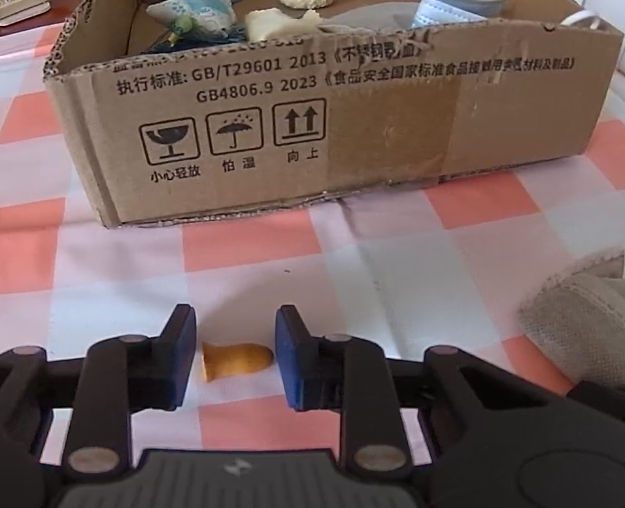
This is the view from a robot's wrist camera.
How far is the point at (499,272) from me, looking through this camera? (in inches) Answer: 7.7 inches
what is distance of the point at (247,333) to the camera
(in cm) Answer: 17.2 centimeters
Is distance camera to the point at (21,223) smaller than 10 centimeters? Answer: no
